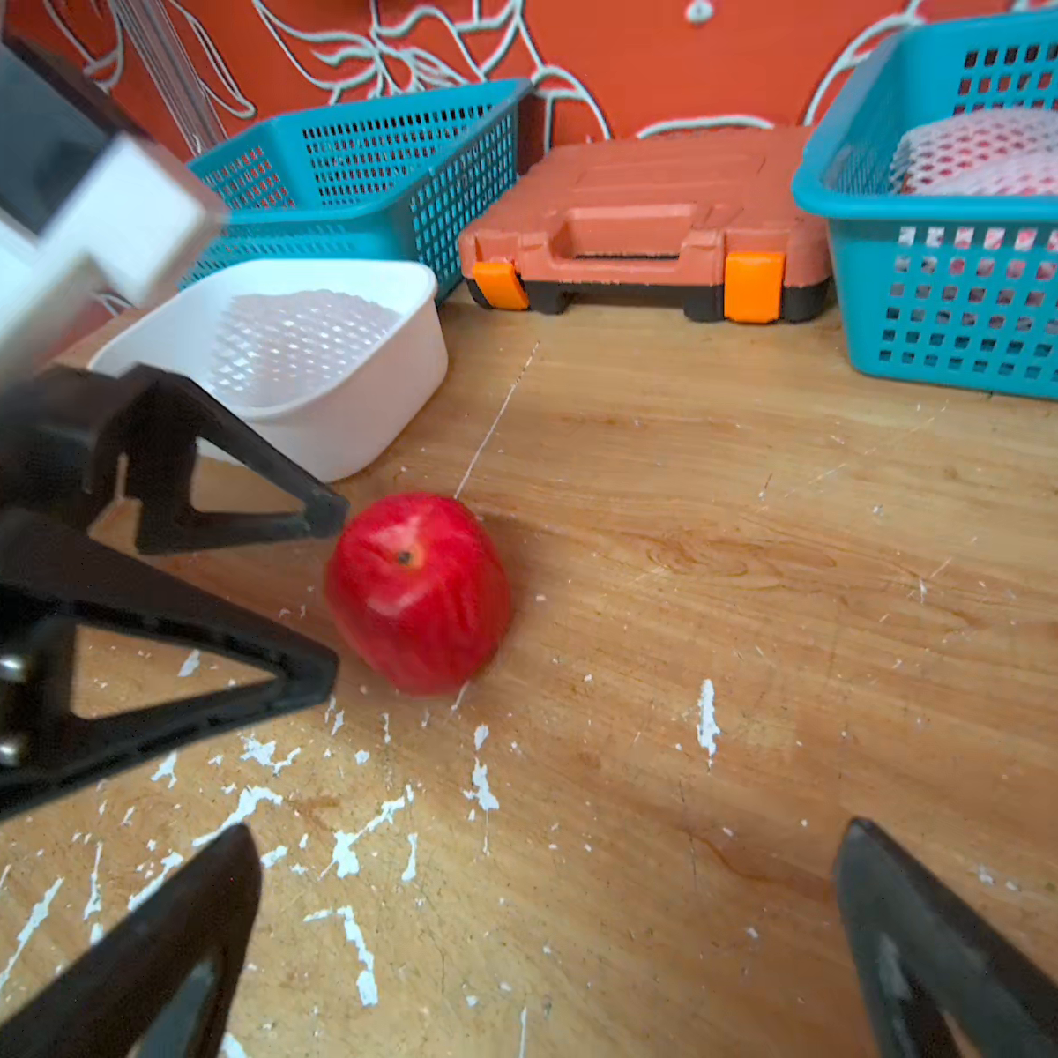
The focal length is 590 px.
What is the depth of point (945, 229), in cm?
25.3
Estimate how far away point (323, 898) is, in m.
0.214
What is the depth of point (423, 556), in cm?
21.8
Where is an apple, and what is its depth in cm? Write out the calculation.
Location: (413, 582)
Edge pixels: (354, 519), (487, 660)
Apparent size = sqrt((487 - 354)^2 + (660 - 519)^2) = 194 px
Real size ≈ 7.4 cm
Distance from the camera = focal length * real size / apparent size = 590 * 7.4 / 194 = 22.5 cm
